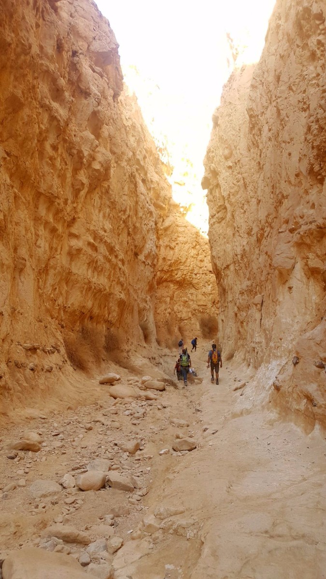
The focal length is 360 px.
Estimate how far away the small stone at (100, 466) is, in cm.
494.1
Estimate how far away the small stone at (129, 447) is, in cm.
579.3
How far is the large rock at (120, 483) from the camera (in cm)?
445.3
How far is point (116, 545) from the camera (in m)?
3.164
